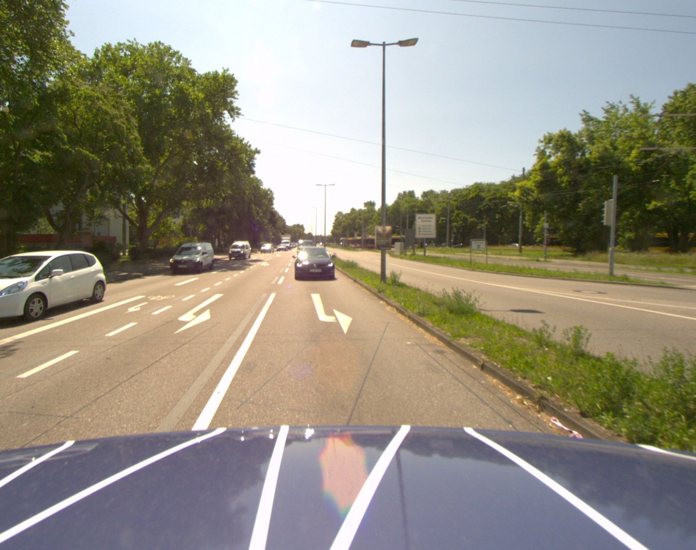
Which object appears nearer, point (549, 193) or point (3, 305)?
point (3, 305)

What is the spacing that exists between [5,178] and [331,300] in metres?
15.5

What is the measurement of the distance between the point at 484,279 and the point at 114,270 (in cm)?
2024

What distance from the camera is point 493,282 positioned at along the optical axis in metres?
17.6

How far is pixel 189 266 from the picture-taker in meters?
18.5

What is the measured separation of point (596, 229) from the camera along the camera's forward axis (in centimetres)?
4134

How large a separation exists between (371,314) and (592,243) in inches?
1654

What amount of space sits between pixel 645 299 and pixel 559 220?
3854cm

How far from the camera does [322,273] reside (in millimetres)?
16161

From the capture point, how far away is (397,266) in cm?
2774

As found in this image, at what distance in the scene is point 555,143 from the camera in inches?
1502

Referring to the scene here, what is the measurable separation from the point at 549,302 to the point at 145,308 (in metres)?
11.4

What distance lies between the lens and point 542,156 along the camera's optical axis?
41.0 m

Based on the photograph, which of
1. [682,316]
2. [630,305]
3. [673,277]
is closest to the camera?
[682,316]

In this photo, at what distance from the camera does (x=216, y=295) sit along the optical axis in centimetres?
1142

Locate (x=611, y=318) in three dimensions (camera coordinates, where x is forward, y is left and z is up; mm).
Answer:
(9306, -5682, -914)

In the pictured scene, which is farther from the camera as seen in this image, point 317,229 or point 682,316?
point 317,229

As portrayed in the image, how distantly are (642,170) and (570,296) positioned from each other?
32.6 metres

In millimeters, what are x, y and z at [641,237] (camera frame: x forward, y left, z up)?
(45918, -31351, 4452)

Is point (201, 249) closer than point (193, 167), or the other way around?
point (201, 249)

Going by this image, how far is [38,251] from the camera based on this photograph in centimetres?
1639

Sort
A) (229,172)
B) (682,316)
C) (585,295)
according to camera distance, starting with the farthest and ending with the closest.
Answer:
1. (229,172)
2. (585,295)
3. (682,316)

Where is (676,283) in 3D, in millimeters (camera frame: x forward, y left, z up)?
(18941, -14152, -224)
